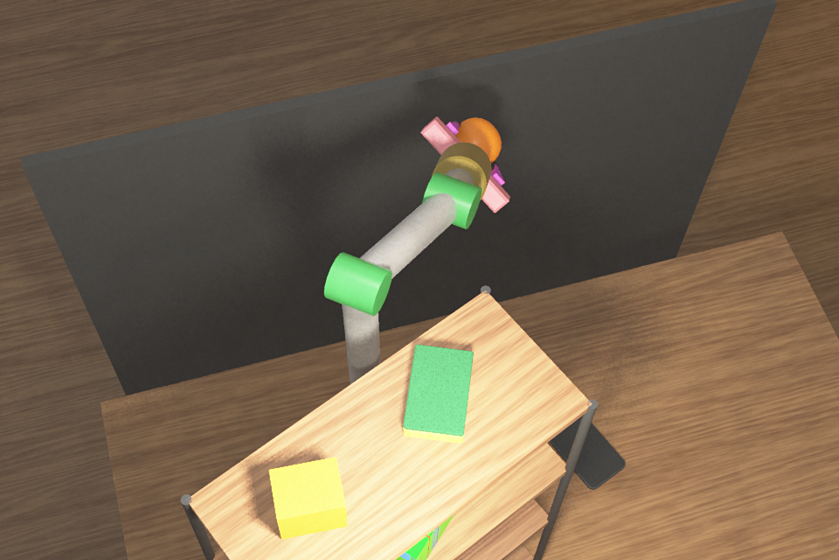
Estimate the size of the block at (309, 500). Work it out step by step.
Physical size ≈ 7.2 cm
Endpoints: (302, 464), (315, 532)
Size in the image = √((315 - 302)² + (532 - 464)²) = 69 px
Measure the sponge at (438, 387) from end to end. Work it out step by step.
Physical size ≈ 10.1 cm
Endpoints: (432, 438), (444, 347)
Size in the image = √((444 - 432)² + (438 - 347)²) = 92 px
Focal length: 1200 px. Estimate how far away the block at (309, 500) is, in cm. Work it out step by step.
Depth = focal length × physical size / size in the image = 1200 × 7.2 / 69 = 125.2 cm
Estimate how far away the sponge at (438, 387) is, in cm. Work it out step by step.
Depth = focal length × physical size / size in the image = 1200 × 10.1 / 92 = 131.7 cm
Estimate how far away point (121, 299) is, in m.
2.144
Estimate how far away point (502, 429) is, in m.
1.279
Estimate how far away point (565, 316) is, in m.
2.009
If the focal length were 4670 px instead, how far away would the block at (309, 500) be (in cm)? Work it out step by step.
Depth = focal length × physical size / size in the image = 4670 × 7.2 / 69 = 487.3 cm
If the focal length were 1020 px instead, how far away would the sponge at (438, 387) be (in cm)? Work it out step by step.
Depth = focal length × physical size / size in the image = 1020 × 10.1 / 92 = 112.0 cm
